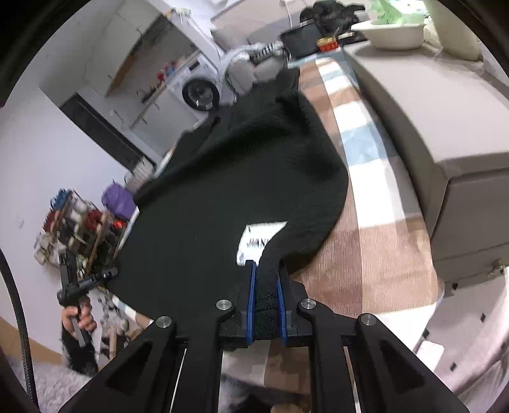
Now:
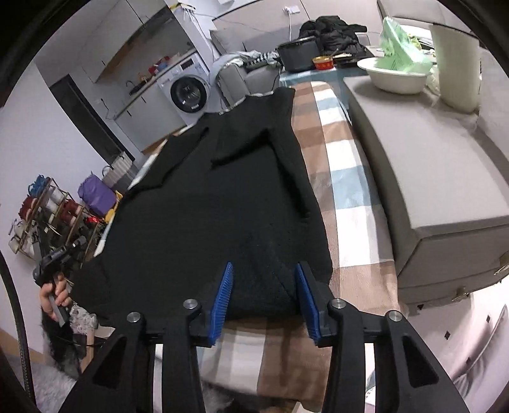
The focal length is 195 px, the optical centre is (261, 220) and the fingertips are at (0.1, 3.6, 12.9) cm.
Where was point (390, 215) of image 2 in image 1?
[410, 165]
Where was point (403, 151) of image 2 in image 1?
[410, 94]
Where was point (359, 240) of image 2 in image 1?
[379, 194]
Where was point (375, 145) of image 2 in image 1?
[384, 98]
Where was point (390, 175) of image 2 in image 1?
[404, 122]
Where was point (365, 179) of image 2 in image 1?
[378, 134]
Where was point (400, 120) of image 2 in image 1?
[404, 71]
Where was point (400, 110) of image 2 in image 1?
[404, 63]
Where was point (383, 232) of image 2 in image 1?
[404, 183]
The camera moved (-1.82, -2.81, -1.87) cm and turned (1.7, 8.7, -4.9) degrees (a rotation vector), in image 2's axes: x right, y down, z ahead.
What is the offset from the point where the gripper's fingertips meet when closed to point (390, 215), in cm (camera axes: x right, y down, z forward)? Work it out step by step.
Same point in image 1: (410, 165)
Lens distortion: too large to triangulate
Depth by eye ≈ 15.6 cm
Right of the camera ≈ 12.3 cm
Down from the camera ≈ -0.5 cm
From the fingertips = (right, down, depth) - fingertips = (12.3, -0.5, 15.6) - (0.1, 3.6, 12.9) = (12.2, -4.1, 2.7) cm
Between the fingers? no
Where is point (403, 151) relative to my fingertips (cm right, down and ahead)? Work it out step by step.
Same point in image 1: (410, 94)
Lens distortion: too large to triangulate
Depth by eye ≈ 14.5 cm
Right of the camera ≈ 13.9 cm
Down from the camera ≈ -6.8 cm
From the fingertips = (right, down, depth) - fingertips = (13.9, -6.8, 14.5) - (0.1, 3.6, 12.9) = (13.8, -10.4, 1.6) cm
Between the fingers? no
